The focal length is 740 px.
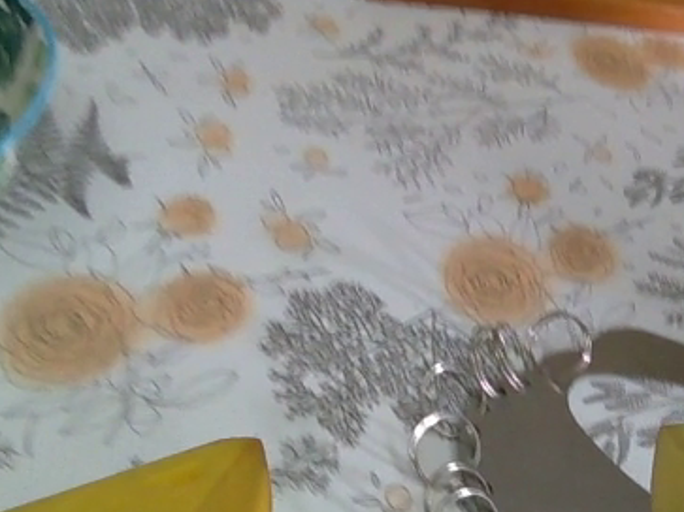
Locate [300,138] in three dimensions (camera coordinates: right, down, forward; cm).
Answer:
(-1.7, -5.0, 31.0)

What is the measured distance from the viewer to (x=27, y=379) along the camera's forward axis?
0.235 m

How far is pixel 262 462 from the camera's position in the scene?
9.6cm

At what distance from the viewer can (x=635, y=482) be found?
0.232 metres

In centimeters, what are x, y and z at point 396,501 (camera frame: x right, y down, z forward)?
(1.7, 7.2, 22.2)

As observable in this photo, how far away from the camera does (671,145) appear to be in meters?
0.338

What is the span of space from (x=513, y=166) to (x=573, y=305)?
0.241 feet

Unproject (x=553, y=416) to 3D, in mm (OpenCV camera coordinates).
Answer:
(71, 54, 243)

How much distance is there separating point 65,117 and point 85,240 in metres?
0.063

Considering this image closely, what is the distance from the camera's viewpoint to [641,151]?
0.332 m

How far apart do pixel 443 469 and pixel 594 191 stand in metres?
0.148

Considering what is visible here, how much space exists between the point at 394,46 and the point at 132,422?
21.7cm

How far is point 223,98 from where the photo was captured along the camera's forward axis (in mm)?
319

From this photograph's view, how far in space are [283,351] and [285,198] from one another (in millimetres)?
67

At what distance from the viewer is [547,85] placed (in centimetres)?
35.4

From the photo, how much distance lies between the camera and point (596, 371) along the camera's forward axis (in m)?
0.255

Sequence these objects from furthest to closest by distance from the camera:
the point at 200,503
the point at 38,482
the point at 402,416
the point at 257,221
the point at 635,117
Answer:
the point at 635,117 > the point at 257,221 > the point at 402,416 > the point at 38,482 > the point at 200,503

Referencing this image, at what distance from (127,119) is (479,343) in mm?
166

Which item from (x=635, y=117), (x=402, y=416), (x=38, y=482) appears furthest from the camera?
(x=635, y=117)

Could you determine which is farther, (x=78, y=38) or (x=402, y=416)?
(x=78, y=38)

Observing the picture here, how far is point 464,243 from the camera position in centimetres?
28.5

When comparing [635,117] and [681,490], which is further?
[635,117]

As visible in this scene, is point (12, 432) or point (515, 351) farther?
point (515, 351)
